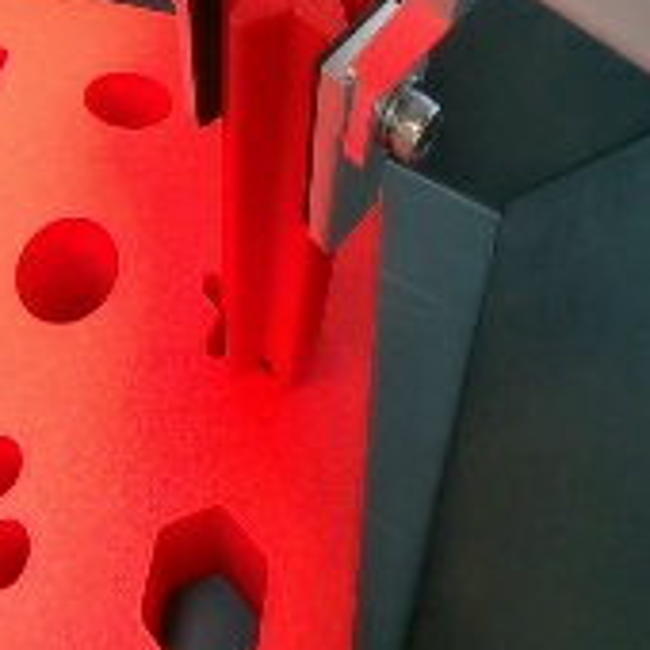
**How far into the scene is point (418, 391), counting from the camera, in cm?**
26.3cm

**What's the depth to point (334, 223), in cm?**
13.3cm

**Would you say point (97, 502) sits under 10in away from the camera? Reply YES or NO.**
YES

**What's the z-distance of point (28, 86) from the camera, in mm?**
233mm

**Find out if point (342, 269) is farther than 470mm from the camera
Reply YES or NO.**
NO

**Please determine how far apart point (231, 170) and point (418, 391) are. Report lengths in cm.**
14.5cm

